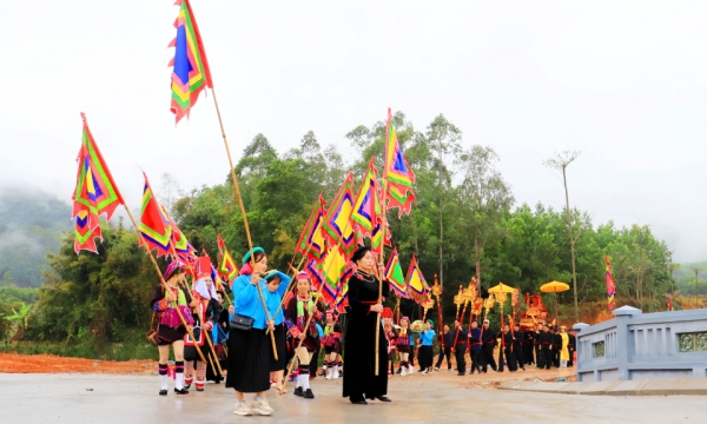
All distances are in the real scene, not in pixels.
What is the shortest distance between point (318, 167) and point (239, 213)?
614cm

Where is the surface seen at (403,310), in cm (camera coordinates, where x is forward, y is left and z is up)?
(4909, -333, -655)

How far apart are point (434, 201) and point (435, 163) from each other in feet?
8.46

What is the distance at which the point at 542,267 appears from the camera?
5653cm

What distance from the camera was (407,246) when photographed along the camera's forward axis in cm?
4544

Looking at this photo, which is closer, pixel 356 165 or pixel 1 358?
pixel 1 358

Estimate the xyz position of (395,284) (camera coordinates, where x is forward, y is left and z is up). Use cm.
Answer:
(2167, -123, -213)

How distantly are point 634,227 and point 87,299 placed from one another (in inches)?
2070

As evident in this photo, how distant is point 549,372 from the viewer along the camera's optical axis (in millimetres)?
25938

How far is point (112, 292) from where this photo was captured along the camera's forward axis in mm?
46062

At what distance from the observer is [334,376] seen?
19578 mm

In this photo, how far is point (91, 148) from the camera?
11219 mm

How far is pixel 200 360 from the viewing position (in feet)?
40.5

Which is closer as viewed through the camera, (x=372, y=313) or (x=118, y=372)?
(x=372, y=313)

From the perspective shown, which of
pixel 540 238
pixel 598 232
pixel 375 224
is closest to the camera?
pixel 375 224

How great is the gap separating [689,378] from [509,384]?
20.0 feet

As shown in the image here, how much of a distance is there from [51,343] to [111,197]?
132 feet

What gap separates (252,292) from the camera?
327 inches

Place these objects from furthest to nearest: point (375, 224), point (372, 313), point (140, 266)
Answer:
1. point (140, 266)
2. point (375, 224)
3. point (372, 313)

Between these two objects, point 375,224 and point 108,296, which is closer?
point 375,224

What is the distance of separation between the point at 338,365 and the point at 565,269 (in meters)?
43.8

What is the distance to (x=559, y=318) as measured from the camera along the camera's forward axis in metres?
54.2

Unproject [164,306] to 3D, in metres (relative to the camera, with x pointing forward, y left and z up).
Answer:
(11.02, 2.83, -1.42)
